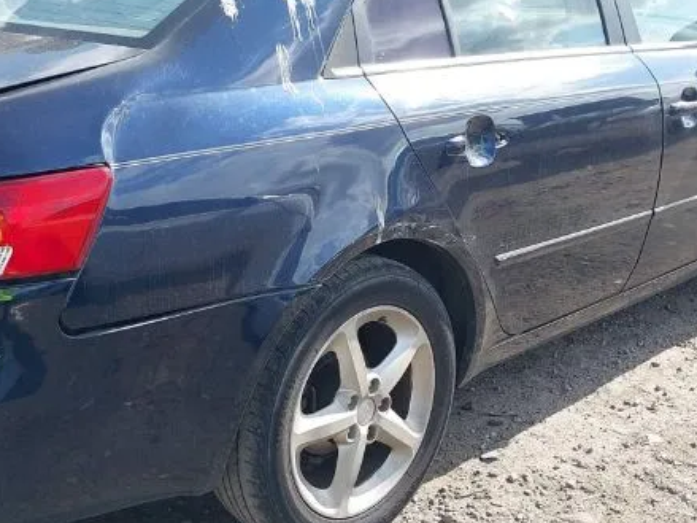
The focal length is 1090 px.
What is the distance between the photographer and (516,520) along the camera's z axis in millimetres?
3022

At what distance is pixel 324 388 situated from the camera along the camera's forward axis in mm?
2738

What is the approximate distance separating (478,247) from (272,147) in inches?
31.4

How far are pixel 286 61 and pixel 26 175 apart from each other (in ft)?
2.38

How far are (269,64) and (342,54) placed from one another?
245 millimetres

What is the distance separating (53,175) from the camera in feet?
6.54

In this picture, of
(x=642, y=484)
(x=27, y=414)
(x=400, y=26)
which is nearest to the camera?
(x=27, y=414)

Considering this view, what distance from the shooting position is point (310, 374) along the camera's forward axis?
2623 mm

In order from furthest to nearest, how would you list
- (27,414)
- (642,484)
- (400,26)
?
(642,484), (400,26), (27,414)

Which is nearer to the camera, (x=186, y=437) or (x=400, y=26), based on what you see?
(x=186, y=437)

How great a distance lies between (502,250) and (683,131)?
982 millimetres

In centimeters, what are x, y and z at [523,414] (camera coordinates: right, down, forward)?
(56, 50, 363)

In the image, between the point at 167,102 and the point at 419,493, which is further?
the point at 419,493

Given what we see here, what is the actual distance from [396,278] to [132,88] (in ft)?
2.78

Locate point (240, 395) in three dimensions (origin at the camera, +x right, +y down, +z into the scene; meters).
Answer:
(-0.24, 0.29, 2.36)

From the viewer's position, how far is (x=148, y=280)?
6.98 feet

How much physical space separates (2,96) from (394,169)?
0.97 meters

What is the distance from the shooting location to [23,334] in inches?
78.2

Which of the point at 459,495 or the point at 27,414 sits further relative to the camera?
the point at 459,495

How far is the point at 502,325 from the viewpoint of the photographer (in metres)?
3.16

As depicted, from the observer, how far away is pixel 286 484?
254cm

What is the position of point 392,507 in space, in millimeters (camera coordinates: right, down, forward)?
(113, 644, 2891)

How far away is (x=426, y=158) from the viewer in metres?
2.69
